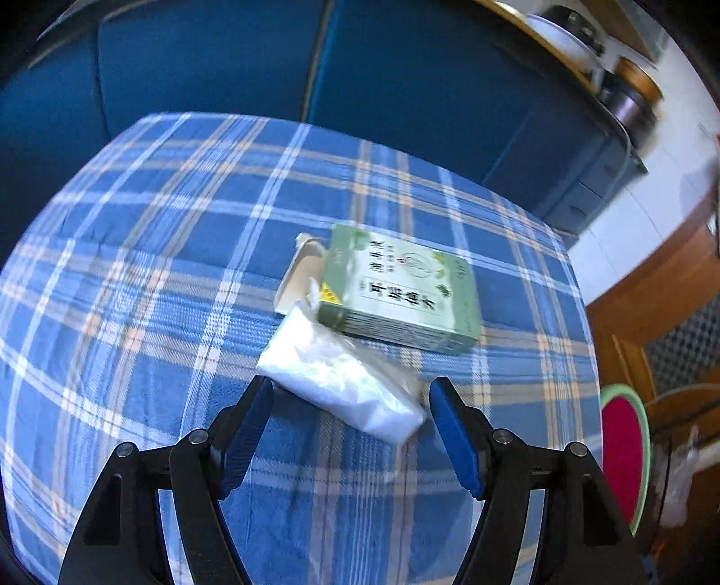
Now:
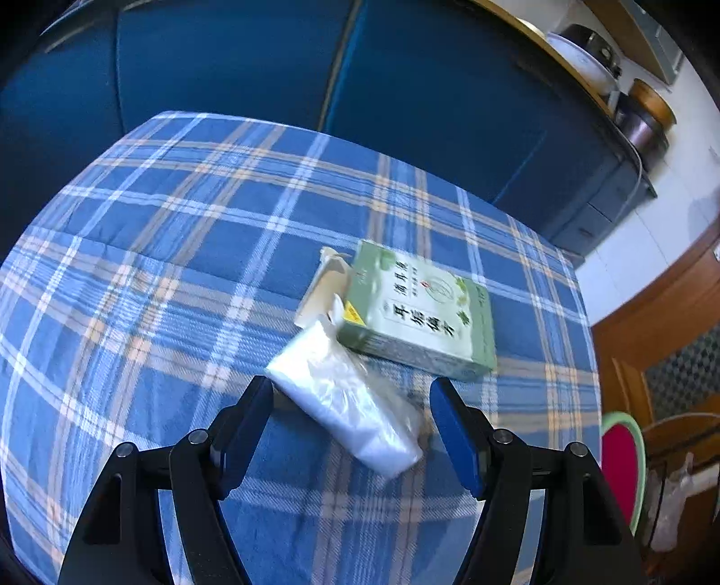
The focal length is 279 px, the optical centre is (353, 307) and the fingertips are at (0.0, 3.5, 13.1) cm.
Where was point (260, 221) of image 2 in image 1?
[245, 210]
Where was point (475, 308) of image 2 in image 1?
[455, 280]
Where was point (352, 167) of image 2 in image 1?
[333, 153]
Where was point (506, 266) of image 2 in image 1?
[493, 240]
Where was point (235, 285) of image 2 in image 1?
[223, 271]
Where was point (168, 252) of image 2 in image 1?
[158, 245]
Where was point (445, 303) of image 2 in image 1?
[423, 278]
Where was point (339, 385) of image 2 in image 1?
[331, 365]
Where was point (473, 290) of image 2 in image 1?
[452, 263]
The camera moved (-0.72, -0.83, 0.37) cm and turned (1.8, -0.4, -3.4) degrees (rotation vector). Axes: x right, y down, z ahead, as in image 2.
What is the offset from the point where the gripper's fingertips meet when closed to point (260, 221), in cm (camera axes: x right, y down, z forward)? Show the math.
Same point in image 1: (245, 210)
Lens distortion: too large to triangulate
Depth by eye ≈ 17.1 cm
Right of the camera ≈ -6.2 cm
Down from the camera ≈ -5.7 cm
Offset = (right, down, depth) − fingertips = (-6.2, -5.7, 17.1) − (0.0, 3.5, 13.1) = (-6.2, -9.2, 4.0) cm
If I closed now, would that point be between the fingertips? no
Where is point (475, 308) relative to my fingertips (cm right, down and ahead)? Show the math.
Same point in image 1: (455, 280)
Lens distortion: small
Corrected for the turn = (455, 280) rotated by (-1.8, 0.4, 3.4) degrees = (458, 295)
Disparity in x = 458 − 475 = -17 px
Pixels from centre = 458 − 353 = 105 px
Depth = (focal length × move right − pixels from centre × move ahead) ÷ disparity = (279 × (-0.72) − 105 × 0.37) ÷ (-17) = (-200.88 − 38.85) ÷ (-17) = -239.73 ÷ (-17) = 14.1 cm
Right of the camera ≈ 6.6 cm
Down from the camera ≈ 0.0 cm
Offset = (right, down, depth) − fingertips = (6.6, 0.0, 14.1) − (0.0, 3.5, 13.1) = (6.6, -3.5, 1.0) cm
If I closed now, would that point be between the fingertips? no
